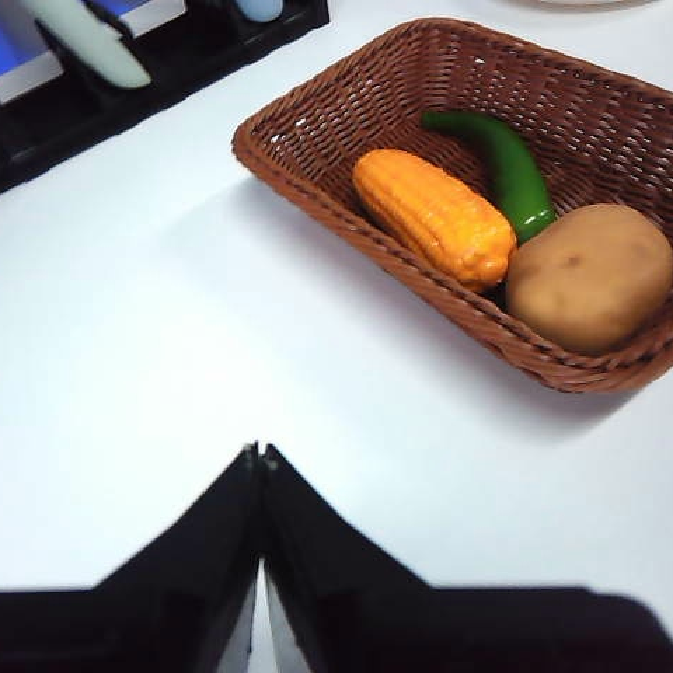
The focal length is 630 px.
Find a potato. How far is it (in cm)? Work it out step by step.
Position in the image: (588, 281)
Endpoints: (544, 231), (638, 325)
Span in pixels = sqrt((638 - 544)^2 + (325 - 231)^2) = 133 px
Actual span ≈ 6.2 cm
Depth = focal length * actual span / span in pixels = 630 * 6.2 / 133 = 29.4 cm
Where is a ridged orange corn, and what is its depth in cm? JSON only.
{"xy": [425, 206], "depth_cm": 34.9}
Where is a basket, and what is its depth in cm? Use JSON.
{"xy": [612, 139], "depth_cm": 38.4}
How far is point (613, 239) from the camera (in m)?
0.290
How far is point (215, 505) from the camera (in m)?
0.101
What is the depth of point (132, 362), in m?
0.399
